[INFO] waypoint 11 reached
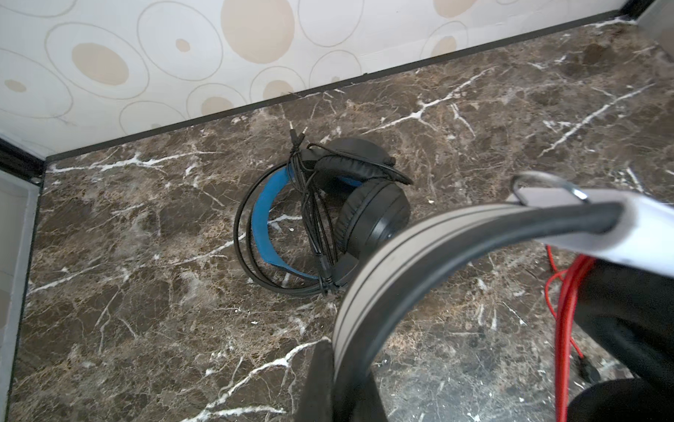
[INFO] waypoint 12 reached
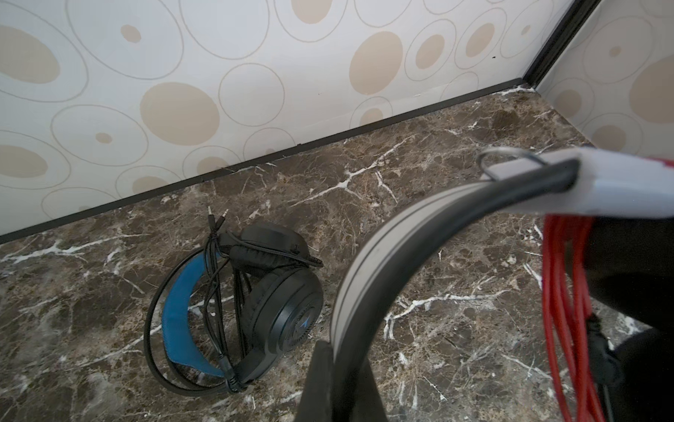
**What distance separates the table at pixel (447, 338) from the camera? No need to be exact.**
13 in

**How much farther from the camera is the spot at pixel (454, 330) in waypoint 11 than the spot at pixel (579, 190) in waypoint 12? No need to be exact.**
9 in

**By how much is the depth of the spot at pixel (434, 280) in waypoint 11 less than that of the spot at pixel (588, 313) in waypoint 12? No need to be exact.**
2 in

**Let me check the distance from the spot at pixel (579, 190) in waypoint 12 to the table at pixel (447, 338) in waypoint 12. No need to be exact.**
13 in

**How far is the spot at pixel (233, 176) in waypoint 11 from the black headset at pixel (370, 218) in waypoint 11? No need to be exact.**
10 in

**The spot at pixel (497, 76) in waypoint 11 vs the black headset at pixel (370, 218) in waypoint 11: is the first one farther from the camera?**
Yes

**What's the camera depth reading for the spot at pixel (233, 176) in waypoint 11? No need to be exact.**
15 in

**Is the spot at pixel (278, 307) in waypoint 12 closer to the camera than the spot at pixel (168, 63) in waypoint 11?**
Yes

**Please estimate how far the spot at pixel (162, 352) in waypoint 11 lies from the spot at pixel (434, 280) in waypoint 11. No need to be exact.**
14 in

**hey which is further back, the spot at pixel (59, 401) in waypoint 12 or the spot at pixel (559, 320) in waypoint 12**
The spot at pixel (59, 401) in waypoint 12

